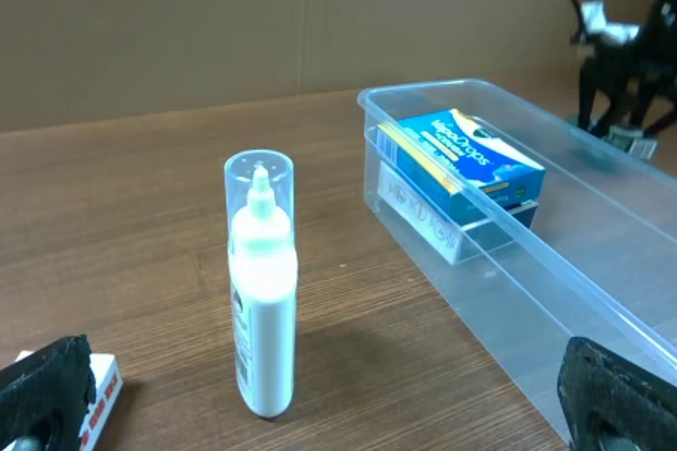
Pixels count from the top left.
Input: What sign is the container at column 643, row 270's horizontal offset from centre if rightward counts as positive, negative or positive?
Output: positive
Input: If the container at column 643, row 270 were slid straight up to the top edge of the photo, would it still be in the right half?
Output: yes
